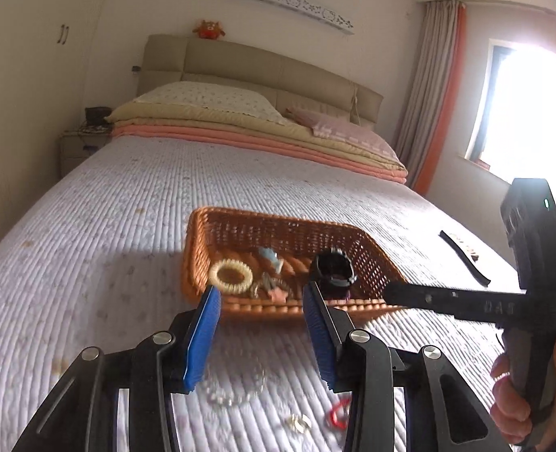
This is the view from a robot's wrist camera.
1. I need the depth offset of the spot at (73, 109) relative to the spot at (373, 318), please. Measure in cm.
84.8 cm
2. Distance of the spot at (103, 230) from the lens? Measure in cm.
32.0 cm
3. Next: depth of the spot at (129, 156) minus depth of the spot at (322, 278). Measure in cm.
35.1 cm
4. From the camera's viewpoint, is the spot at (169, 100) closer in than the spot at (152, 55)? (Y/N)
Y
5. From the spot at (373, 318), how far is the spot at (73, 109)? Measure in cm.
201.1 cm
